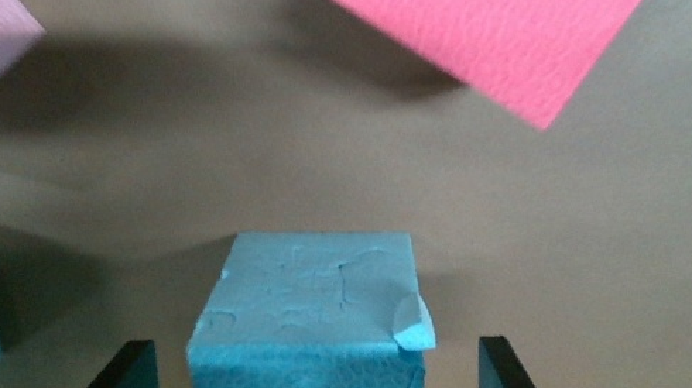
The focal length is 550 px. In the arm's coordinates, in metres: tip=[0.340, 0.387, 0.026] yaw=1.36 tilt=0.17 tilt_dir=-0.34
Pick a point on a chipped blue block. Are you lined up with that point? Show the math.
Chipped blue block: pixel (312, 337)
Going straight down, the gripper lands at: (318, 344)
Offset right in the picture ~ 0.001 m
Offset up in the picture ~ 0.023 m
Picture right, in the arm's axes = (cos(yaw), sin(yaw)) = (cos(1.36), sin(1.36)) = (0.209, 0.978)
Picture up, in the arm's axes = (-sin(yaw), cos(yaw)) = (-0.978, 0.209)
Move = offset right * picture right + offset up * picture up = 0.001 * (0.209, 0.978) + 0.023 * (-0.978, 0.209) = (-0.022, 0.006) m
New position = tip + move = (0.340, 0.387) + (-0.022, 0.006) = (0.318, 0.393) m
Length of the move = sqrt((-0.022)**2 + 0.006**2) = 0.023 m
Lined up (within 0.02 m)? 0.023 >= 0.02, so no
